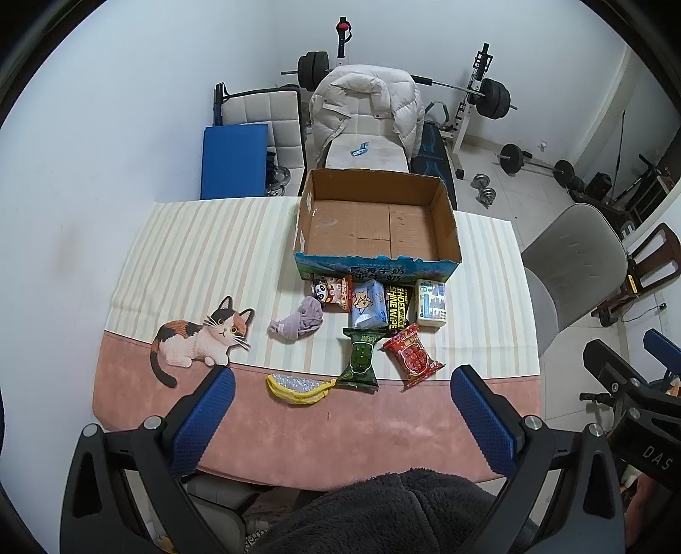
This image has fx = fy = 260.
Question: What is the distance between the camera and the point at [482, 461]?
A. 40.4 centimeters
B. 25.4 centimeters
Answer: A

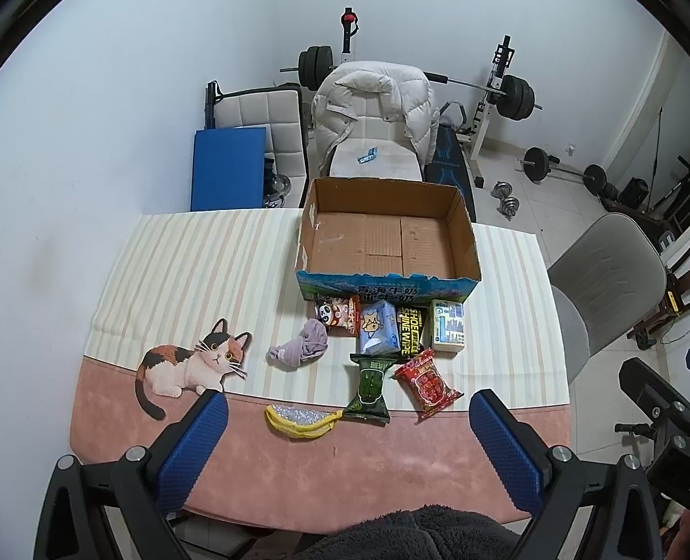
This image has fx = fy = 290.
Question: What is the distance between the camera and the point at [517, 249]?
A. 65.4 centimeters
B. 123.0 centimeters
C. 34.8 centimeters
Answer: A

